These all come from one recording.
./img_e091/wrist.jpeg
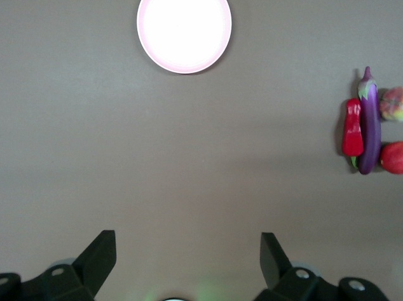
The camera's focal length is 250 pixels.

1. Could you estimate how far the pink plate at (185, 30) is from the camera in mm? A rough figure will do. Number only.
536
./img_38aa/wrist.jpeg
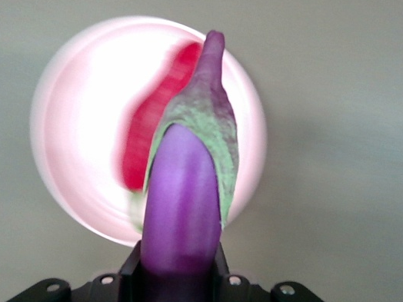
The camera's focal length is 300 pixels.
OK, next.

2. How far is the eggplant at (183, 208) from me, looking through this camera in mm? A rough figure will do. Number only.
116
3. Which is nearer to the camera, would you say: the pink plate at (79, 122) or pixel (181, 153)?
pixel (181, 153)
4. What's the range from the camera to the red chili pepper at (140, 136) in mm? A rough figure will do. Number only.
277
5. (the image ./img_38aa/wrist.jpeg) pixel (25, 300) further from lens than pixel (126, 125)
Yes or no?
No
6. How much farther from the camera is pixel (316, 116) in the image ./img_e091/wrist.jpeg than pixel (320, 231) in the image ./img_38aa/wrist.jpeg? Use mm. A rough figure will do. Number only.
306
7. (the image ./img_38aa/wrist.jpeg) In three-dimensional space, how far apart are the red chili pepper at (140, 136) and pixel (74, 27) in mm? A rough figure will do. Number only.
118
